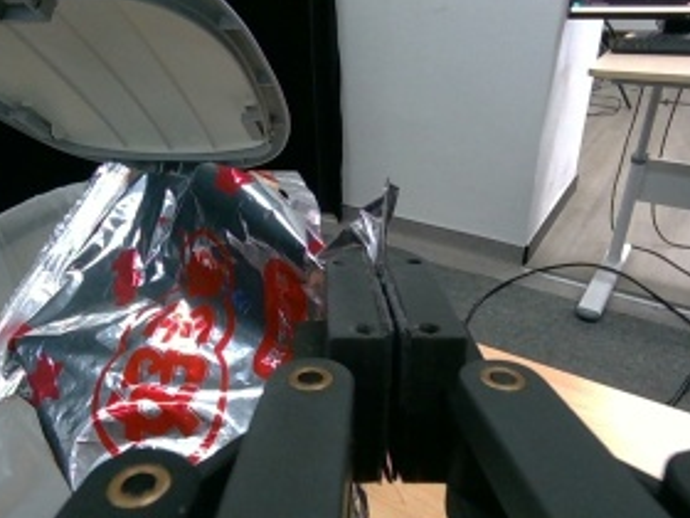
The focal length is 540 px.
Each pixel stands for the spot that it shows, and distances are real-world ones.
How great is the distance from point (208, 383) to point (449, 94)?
1.752 m

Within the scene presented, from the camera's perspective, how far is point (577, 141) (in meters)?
2.181

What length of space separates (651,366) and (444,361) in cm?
157.9

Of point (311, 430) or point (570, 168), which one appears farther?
point (570, 168)

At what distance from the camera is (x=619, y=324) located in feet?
5.161

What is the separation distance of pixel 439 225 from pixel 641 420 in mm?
1528

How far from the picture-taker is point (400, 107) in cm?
183.1

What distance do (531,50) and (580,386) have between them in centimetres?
130.1

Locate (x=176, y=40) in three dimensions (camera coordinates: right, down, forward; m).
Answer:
(-0.079, -0.102, 0.249)

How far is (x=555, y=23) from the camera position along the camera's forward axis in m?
1.498

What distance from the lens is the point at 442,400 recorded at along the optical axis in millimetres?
81

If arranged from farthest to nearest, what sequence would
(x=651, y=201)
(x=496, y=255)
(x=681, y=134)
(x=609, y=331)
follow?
1. (x=681, y=134)
2. (x=496, y=255)
3. (x=651, y=201)
4. (x=609, y=331)

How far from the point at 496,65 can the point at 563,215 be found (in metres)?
0.794

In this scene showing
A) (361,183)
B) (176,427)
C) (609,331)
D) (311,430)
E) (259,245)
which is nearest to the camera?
(311,430)

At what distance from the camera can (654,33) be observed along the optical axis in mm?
1546

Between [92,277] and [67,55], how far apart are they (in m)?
0.197

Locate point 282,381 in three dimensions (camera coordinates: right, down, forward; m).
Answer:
(-0.008, 0.016, 0.070)

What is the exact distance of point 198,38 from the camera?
243 millimetres

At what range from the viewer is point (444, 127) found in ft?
5.885

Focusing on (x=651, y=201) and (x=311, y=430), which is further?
(x=651, y=201)

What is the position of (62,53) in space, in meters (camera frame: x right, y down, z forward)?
(-0.146, -0.106, 0.271)

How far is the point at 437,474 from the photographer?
0.084 m

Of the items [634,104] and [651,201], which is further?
[634,104]
